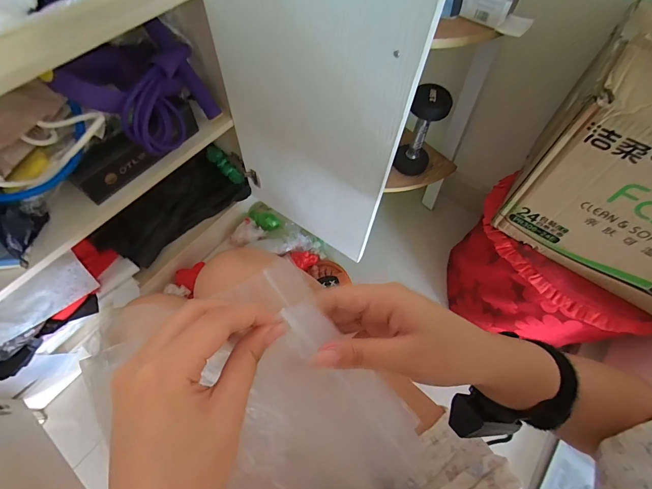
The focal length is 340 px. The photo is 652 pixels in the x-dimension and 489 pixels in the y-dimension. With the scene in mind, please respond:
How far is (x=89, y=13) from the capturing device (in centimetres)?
44.0

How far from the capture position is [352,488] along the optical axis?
316 millimetres

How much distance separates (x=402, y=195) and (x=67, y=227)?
84.6 centimetres

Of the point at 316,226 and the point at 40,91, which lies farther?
the point at 316,226

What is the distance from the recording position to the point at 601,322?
0.578 meters

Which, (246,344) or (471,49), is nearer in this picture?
(246,344)

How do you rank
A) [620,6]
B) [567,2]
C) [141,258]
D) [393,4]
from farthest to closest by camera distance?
[141,258], [567,2], [620,6], [393,4]

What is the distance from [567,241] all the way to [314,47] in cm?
51.5

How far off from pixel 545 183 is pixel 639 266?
0.196m

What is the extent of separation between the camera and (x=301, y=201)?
2.652ft

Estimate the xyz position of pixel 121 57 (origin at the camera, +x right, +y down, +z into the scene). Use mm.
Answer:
(-356, -326, 584)

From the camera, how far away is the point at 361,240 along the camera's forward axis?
0.783 m

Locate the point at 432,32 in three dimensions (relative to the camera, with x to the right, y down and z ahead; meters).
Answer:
(0.114, -0.228, 0.360)

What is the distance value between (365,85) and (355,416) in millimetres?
400

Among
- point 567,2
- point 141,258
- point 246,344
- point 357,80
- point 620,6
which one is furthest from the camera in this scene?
point 141,258

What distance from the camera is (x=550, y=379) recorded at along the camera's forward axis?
0.255m

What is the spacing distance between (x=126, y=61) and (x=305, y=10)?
0.365 m

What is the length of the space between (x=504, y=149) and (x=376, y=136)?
1.998 ft

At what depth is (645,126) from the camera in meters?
0.393

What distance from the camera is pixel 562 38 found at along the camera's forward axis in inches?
26.85

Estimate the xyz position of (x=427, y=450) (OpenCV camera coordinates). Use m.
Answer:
(0.114, 0.231, 0.376)

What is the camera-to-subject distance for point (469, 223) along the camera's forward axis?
103.0 cm

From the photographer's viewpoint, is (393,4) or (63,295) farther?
(63,295)
